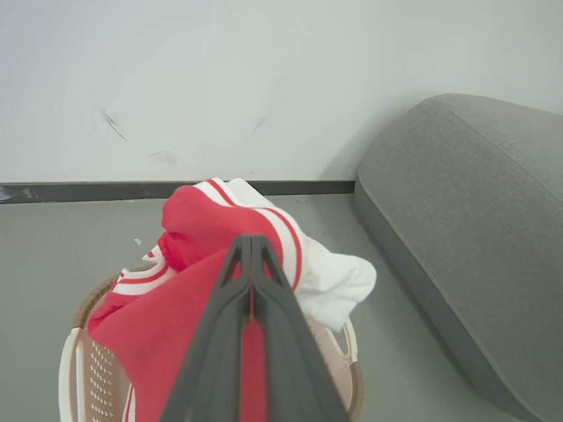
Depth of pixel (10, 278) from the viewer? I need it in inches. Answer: 15.4
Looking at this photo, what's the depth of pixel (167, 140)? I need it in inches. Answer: 19.6
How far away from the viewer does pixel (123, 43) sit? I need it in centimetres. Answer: 35.8
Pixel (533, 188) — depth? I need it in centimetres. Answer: 40.9
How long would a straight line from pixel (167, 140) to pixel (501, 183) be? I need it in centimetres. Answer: 53.5
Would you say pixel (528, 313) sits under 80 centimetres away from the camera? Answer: yep
